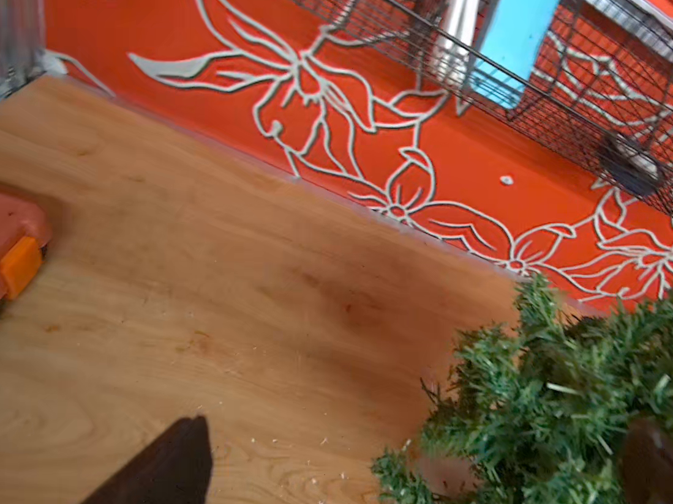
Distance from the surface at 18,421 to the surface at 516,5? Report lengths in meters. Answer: That's roughly 0.483 meters.
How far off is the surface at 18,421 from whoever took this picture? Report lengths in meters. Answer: I'd say 0.361 meters.
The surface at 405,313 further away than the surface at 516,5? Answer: yes
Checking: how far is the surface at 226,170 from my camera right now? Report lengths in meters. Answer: It's roughly 0.566 meters from the lens.
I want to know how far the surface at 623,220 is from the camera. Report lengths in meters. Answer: The surface at 623,220 sits about 0.562 meters away.
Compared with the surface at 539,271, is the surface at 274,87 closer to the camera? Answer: yes
